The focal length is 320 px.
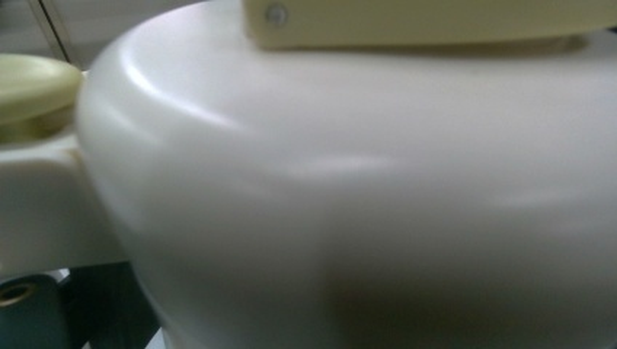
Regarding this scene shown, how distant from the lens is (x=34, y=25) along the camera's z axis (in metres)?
1.053

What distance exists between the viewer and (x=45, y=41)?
109.1 cm

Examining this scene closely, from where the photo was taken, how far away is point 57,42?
1.113 meters

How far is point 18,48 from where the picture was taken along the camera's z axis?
1.050 metres

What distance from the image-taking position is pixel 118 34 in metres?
1.237
